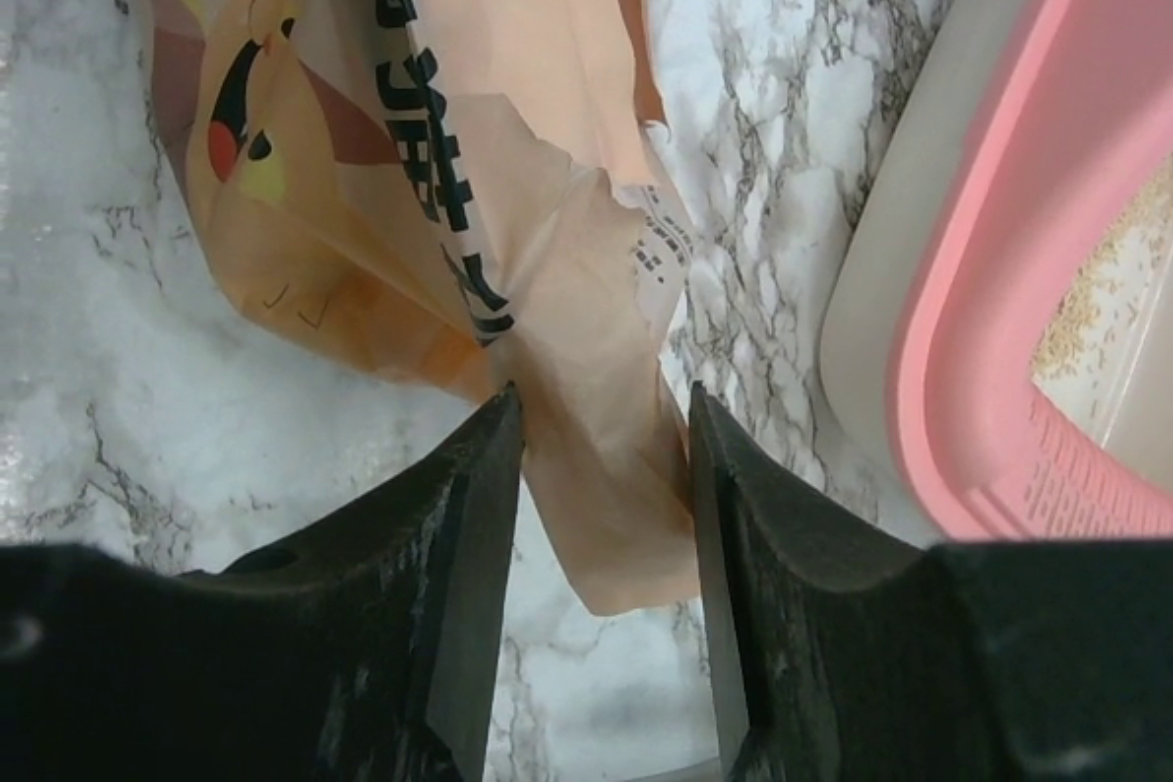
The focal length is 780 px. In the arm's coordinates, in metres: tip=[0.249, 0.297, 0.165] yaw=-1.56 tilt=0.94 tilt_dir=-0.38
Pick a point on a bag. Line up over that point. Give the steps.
Bag: pixel (404, 97)
Where the gripper would land: (603, 415)
Error right in the image ≈ -0.037 m
Error up in the image ≈ 0.056 m
Image right, in the arm's axes = (cos(yaw), sin(yaw)) = (cos(-1.56), sin(-1.56)) = (0.011, -1.000)
Image up, in the arm's axes = (-sin(yaw), cos(yaw)) = (1.000, 0.011)
Move = error right · image right + error up · image up = -0.037 · (0.011, -1.000) + 0.056 · (1.000, 0.011) = (0.056, 0.038) m
New position = tip + move = (0.249, 0.297) + (0.056, 0.038) = (0.305, 0.335) m
Length of the move = √(0.056² + 0.038²) = 0.068 m
Lined up to begin with (within 0.02 m)? 0.068 ≥ 0.02, so no
